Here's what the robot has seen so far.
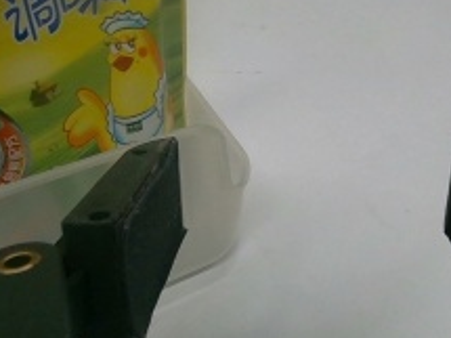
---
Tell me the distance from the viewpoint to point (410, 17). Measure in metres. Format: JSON {"value_m": 0.395}
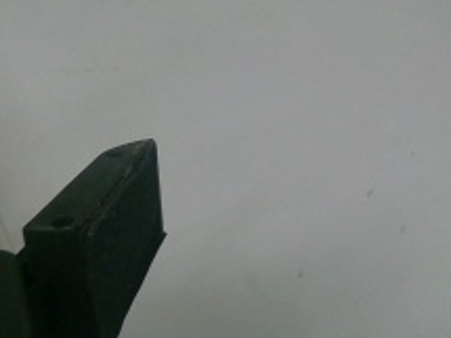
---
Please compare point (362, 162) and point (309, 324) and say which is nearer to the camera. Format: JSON {"value": "point (309, 324)"}
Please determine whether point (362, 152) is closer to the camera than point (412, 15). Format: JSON {"value": true}
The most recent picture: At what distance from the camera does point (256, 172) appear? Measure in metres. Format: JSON {"value_m": 0.214}
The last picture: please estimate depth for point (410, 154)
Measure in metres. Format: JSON {"value_m": 0.221}
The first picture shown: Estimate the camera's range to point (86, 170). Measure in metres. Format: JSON {"value_m": 0.145}
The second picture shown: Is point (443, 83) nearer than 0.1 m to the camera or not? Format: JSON {"value": false}
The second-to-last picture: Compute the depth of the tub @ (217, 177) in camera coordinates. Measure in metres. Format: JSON {"value_m": 0.169}
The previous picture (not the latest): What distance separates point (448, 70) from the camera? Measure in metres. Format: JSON {"value_m": 0.333}
